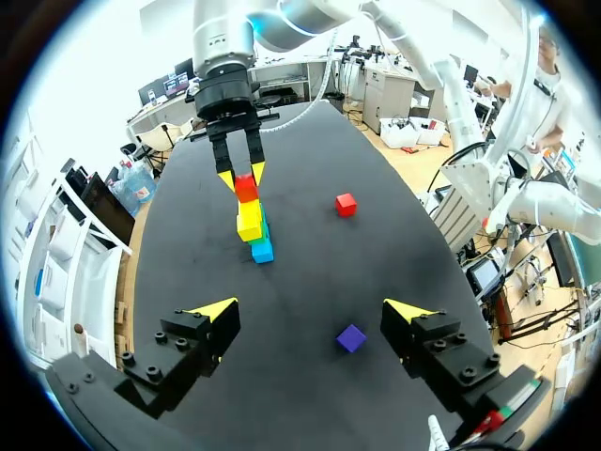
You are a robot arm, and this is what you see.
> A tray lid slides in from the camera's right side. Which is hidden first: the purple cube at column 351, row 338 or the yellow cube at column 249, row 218? Answer in JSON.
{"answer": "the purple cube"}
> Working leftmost-first in the camera view, which should be grasped before the other, the purple cube at column 351, row 338 or the yellow cube at column 249, row 218? Answer in JSON.
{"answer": "the yellow cube"}
